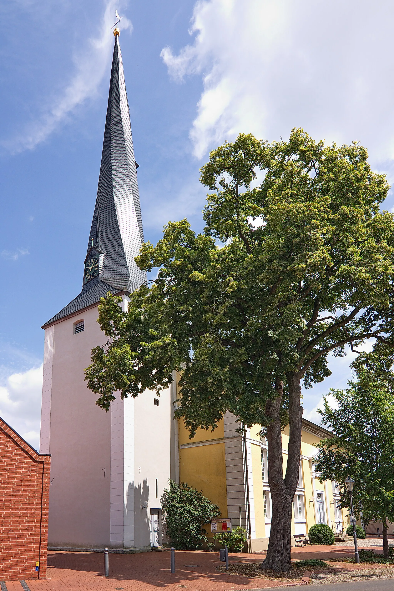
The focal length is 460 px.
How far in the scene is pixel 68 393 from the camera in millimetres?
25266

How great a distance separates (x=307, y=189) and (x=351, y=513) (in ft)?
44.4

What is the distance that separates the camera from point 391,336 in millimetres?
17797

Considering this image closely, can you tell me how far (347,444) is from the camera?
2080 centimetres

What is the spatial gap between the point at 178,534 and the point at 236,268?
47.3 feet

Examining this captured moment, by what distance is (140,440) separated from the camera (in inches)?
904

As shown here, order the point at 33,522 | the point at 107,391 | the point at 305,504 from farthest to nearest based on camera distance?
the point at 305,504 > the point at 107,391 > the point at 33,522

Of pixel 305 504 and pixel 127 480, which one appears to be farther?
pixel 305 504

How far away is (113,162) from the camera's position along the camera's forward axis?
106 ft

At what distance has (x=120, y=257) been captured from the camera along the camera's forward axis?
91.5 feet

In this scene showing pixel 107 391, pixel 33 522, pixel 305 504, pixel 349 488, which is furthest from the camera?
pixel 305 504

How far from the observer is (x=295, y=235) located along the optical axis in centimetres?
1495

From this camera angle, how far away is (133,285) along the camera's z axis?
85.7 ft

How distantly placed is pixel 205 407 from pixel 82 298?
14.9 m

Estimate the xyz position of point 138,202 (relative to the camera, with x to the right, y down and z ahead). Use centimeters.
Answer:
(-413, -654, 3241)

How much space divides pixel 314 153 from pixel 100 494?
17.8 m

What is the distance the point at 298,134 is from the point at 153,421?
625 inches

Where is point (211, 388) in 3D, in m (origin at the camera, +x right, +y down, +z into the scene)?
(0.46, 2.88, 14.33)

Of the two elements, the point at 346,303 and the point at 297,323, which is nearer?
the point at 297,323

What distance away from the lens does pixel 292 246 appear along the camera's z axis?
15.2 meters

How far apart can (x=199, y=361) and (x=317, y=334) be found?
7378 millimetres

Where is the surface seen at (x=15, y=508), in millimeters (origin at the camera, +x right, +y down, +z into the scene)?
(-5290, 6231, 13453)

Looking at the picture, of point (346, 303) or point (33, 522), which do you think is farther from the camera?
point (346, 303)
